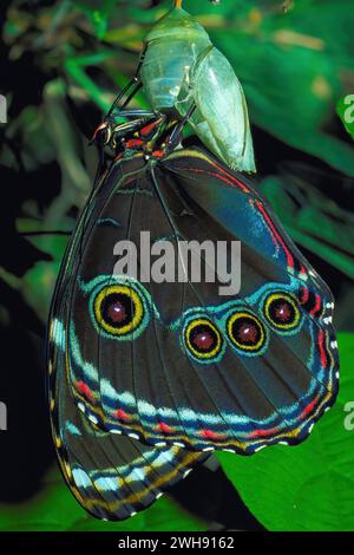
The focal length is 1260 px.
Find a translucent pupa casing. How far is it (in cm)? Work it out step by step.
Pixel: (200, 85)
Endpoints: (157, 23), (251, 170)
Apparent size = sqrt((251 - 157)**2 + (170 - 23)**2) = 174 px
Actual size ~ 3.2 cm
Depth = focal length * actual size / apparent size = 1260 * 3.2 / 174 = 23.2 cm
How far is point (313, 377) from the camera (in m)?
0.246
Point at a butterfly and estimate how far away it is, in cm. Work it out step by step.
Pixel: (179, 334)
Endpoints: (130, 515), (215, 157)
Apparent size = sqrt((215 - 130)**2 + (515 - 157)**2) = 368 px
Actual size ~ 7.2 cm
Depth = focal length * actual size / apparent size = 1260 * 7.2 / 368 = 24.7 cm
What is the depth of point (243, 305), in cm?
24.6
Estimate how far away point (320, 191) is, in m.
0.298
